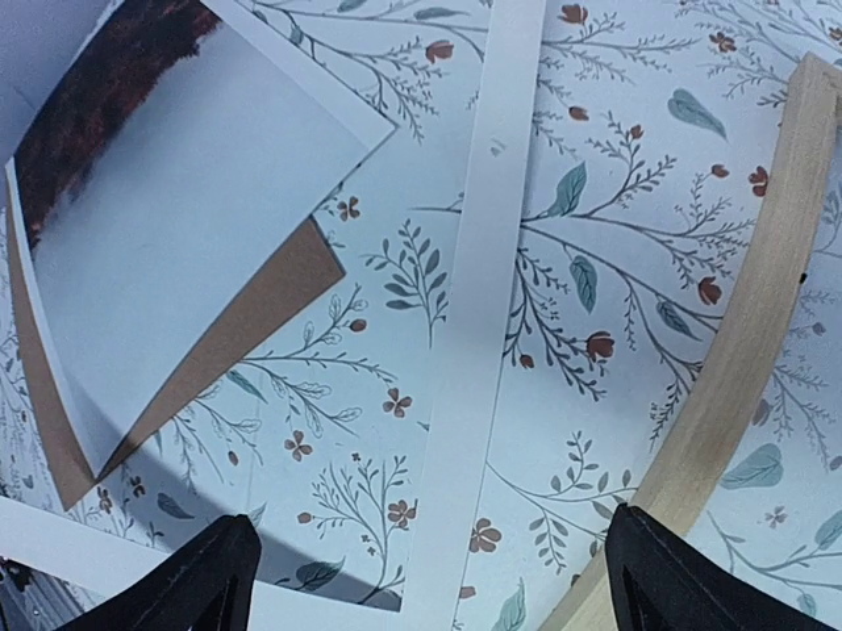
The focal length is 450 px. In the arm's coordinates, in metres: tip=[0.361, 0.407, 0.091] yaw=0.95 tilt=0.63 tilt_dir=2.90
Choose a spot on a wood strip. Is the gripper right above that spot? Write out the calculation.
Wood strip: pixel (693, 456)
Where the gripper would land: (483, 466)
Error right in the picture ≈ 0.080 m
Error up in the picture ≈ 0.005 m
Picture right, in the arm's axes = (cos(yaw), sin(yaw)) = (cos(0.95), sin(0.95)) = (0.582, 0.813)
Picture up, in the arm's axes = (-sin(yaw), cos(yaw)) = (-0.813, 0.582)
Move = error right × picture right + error up × picture up = 0.080 × (0.582, 0.813) + 0.005 × (-0.813, 0.582) = (0.042, 0.068) m
Target = tip + move = (0.361, 0.407) + (0.042, 0.068) = (0.403, 0.475) m
Length of the move = √(0.042² + 0.068²) = 0.080 m
Lined up (within 0.02 m)? 0.080 ≥ 0.02, so no
